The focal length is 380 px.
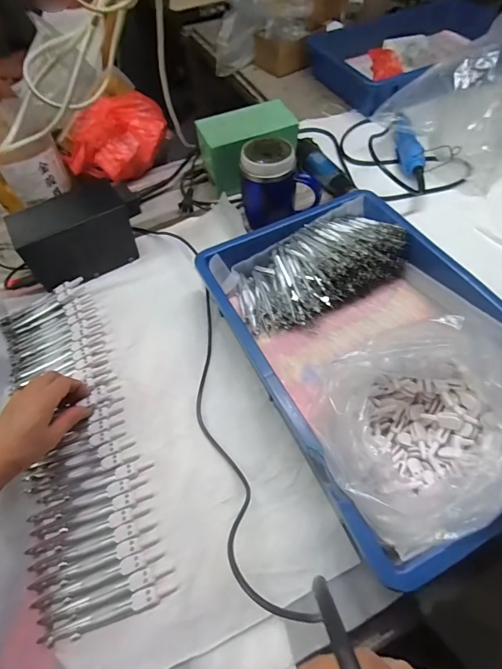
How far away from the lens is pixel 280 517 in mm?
389

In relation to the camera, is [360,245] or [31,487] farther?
[360,245]

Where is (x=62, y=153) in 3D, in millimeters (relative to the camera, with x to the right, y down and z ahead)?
(-403, -387, 805)

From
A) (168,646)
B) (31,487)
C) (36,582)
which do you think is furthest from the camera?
(31,487)

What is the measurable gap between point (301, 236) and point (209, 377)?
0.800ft

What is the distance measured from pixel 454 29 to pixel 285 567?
1365 millimetres

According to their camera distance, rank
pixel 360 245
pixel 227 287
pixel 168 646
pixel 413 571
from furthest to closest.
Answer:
pixel 227 287 → pixel 360 245 → pixel 168 646 → pixel 413 571

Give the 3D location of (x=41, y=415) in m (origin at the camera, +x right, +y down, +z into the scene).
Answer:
(-0.225, 0.087, 0.404)

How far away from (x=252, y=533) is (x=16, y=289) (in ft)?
1.654

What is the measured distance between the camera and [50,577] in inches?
14.93

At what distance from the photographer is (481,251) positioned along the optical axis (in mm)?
592

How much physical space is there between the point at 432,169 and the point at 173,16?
1.076 meters

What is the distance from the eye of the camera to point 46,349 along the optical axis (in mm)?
528

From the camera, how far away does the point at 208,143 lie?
630 millimetres

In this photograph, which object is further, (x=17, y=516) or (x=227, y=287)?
(x=227, y=287)

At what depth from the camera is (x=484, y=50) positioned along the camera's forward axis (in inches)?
23.86

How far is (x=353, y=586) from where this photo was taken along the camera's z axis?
34.5 centimetres

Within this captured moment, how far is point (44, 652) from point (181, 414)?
0.249m

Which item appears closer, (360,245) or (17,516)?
(17,516)

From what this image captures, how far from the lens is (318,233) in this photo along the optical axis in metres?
0.540

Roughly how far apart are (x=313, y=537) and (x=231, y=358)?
232 mm

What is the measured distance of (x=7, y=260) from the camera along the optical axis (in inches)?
26.65

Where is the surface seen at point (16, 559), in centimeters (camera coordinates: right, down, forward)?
(-24.4, 23.5, 39.2)
